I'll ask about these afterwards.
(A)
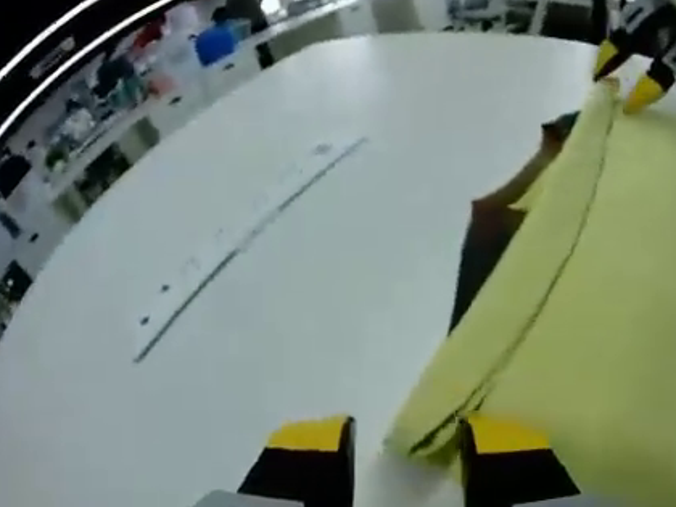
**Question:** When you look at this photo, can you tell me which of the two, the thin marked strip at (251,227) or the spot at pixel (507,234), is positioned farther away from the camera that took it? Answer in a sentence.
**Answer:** The thin marked strip at (251,227) is more distant.

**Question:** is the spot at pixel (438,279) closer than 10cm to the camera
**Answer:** No.

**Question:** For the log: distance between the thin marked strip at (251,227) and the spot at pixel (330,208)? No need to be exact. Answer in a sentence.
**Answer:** It comes to 7cm.

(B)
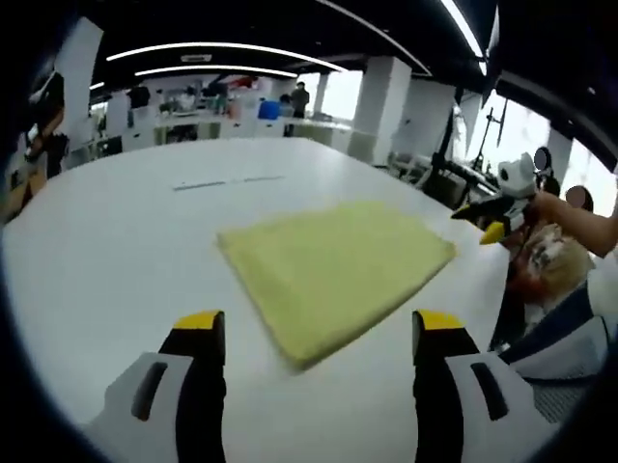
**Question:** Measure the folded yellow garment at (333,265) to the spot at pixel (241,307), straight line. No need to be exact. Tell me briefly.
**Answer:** Looks like 14cm.

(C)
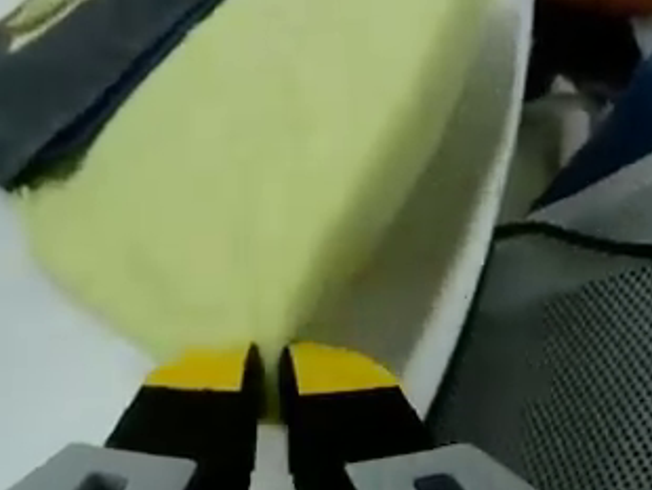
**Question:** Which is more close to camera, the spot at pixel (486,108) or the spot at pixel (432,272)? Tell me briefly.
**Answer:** Going with the spot at pixel (432,272).

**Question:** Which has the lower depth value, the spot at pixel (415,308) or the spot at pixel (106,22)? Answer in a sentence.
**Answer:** Pretty sure it's the spot at pixel (415,308).

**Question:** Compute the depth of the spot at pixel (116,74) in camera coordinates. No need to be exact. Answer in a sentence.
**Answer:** Its depth is about 26cm.

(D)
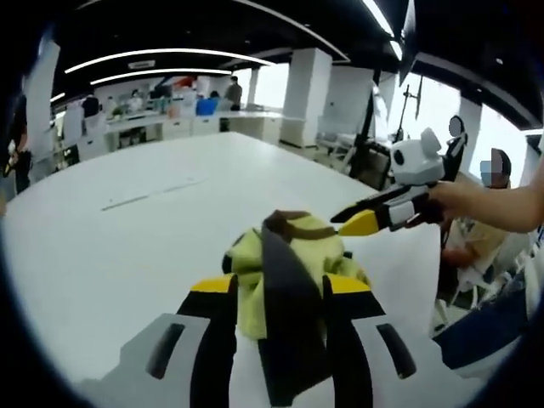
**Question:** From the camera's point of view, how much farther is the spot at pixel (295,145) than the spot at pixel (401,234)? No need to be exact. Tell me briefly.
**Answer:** Roughly 360cm farther from the camera.

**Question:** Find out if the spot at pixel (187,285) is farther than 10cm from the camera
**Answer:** Yes.

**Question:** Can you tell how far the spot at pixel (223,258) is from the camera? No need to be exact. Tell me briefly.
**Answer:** Looks like 20cm.

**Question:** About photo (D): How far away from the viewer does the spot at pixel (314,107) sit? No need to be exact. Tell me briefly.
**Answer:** Estimated at 368cm.

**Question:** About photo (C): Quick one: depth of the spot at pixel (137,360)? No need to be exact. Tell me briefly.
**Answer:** Roughly 21cm.

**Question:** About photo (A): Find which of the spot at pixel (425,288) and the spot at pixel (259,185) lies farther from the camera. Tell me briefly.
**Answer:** Farther: the spot at pixel (259,185)

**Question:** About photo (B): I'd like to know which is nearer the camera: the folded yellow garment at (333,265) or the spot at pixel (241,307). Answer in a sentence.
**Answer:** The spot at pixel (241,307) is closer to the camera.

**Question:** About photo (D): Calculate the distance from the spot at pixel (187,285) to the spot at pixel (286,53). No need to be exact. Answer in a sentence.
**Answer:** It comes to 507cm.

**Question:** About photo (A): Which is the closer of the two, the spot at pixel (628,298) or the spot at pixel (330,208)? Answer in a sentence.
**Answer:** It looks like the spot at pixel (628,298) is nearer.

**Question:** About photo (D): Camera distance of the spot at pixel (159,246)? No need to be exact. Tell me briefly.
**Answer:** 23cm from the camera.

